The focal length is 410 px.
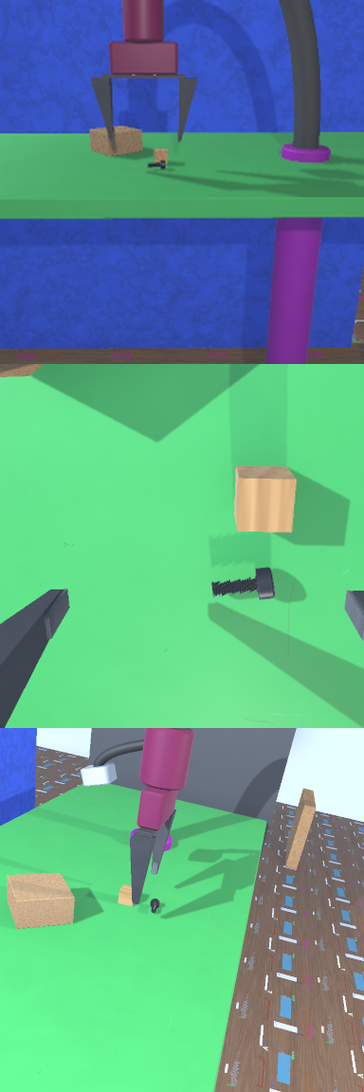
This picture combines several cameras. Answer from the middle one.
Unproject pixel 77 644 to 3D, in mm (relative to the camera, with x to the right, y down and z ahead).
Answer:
(-56, 52, 233)

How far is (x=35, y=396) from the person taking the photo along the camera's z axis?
17.9 centimetres

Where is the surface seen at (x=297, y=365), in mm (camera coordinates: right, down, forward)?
(50, -78, 166)

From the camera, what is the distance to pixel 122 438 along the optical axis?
18.4 cm

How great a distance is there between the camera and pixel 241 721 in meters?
0.247

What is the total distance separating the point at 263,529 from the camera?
17.3 cm

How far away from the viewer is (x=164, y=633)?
0.226m

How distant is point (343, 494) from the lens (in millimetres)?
188

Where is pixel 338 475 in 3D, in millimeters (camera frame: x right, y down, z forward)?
(73, -33, 184)

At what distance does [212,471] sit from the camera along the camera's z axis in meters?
0.188

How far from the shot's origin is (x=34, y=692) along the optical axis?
0.248 metres

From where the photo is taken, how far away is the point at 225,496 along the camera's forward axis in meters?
0.192
